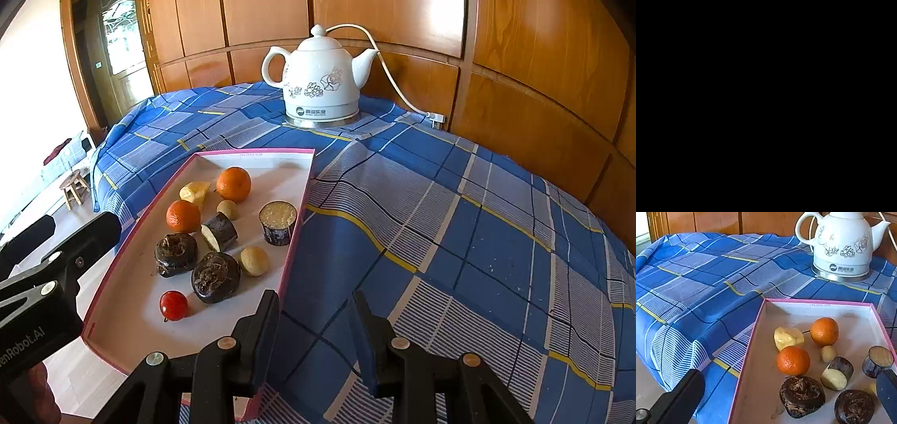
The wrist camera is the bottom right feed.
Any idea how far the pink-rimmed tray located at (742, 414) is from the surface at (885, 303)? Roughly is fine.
0.32 m
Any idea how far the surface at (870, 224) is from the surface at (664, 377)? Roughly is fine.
0.65 m
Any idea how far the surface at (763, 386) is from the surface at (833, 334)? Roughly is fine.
0.12 m
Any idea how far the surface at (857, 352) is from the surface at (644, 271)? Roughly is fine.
0.66 m
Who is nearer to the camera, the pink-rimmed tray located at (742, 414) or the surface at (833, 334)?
The pink-rimmed tray located at (742, 414)
